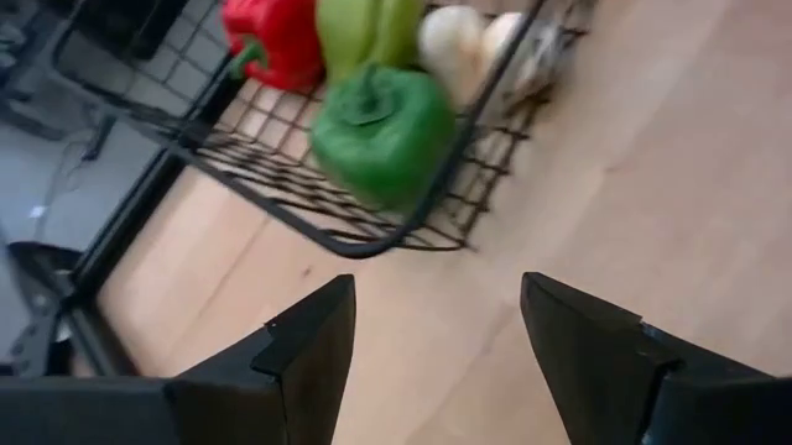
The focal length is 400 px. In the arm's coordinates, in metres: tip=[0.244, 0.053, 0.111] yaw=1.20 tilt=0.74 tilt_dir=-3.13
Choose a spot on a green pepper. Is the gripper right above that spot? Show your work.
Green pepper: at (384, 122)
Spot straight below the gripper: (492, 327)
Gap right in the picture: about -0.036 m
Gap up in the picture: about 0.094 m
Picture right, in the arm's axes = (cos(yaw), sin(yaw)) = (cos(1.20), sin(1.20)) = (0.362, 0.932)
Picture up, in the arm's axes = (-sin(yaw), cos(yaw)) = (-0.932, 0.362)
Move = gap right * picture right + gap up * picture up = -0.036 * (0.362, 0.932) + 0.094 * (-0.932, 0.362) = (-0.101, 0.000) m
Goal = tip + move = (0.244, 0.053) + (-0.101, 0.000) = (0.143, 0.053) m
Distance to move = sqrt((-0.101)^2 + 0.000^2) = 0.101 m
Lined up (within 0.02 m)? 0.101 >= 0.02, so no
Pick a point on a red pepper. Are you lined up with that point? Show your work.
Red pepper: at (270, 25)
Spot straight below the gripper: (492, 327)
Gap right in the picture: about -0.123 m
Gap up in the picture: about 0.196 m
Picture right, in the arm's axes = (cos(yaw), sin(yaw)) = (cos(1.20), sin(1.20)) = (0.362, 0.932)
Picture up, in the arm's axes = (-sin(yaw), cos(yaw)) = (-0.932, 0.362)
Move = gap right * picture right + gap up * picture up = -0.123 * (0.362, 0.932) + 0.196 * (-0.932, 0.362) = (-0.227, -0.044) m
Goal = tip + move = (0.244, 0.053) + (-0.227, -0.044) = (0.017, 0.009) m
Distance to move = sqrt((-0.227)^2 + (-0.044)^2) = 0.231 m
Lined up (within 0.02 m)? 0.231 >= 0.02, so no
